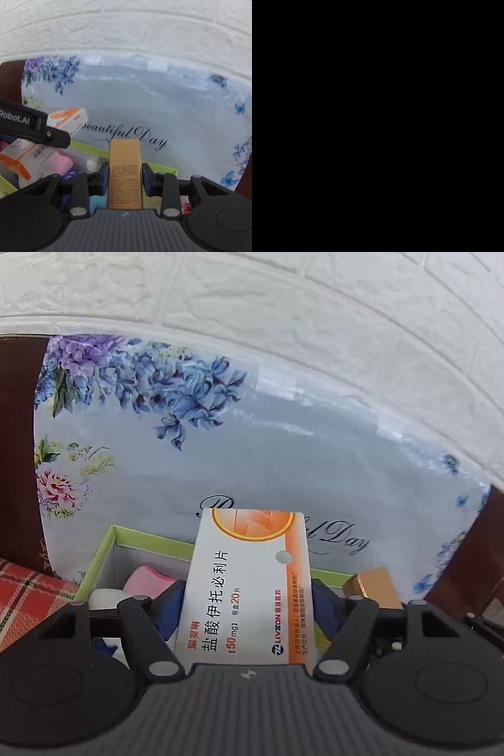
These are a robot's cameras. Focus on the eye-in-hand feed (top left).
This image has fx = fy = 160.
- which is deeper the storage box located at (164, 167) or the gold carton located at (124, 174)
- The farther one is the storage box.
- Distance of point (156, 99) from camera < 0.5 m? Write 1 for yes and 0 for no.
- 1
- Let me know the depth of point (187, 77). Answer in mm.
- Roughly 208 mm from the viewpoint.
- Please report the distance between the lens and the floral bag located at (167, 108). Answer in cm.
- Around 22.9 cm.
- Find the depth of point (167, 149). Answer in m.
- 0.247 m or so.
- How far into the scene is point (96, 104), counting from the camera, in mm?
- I'd estimate 263 mm.
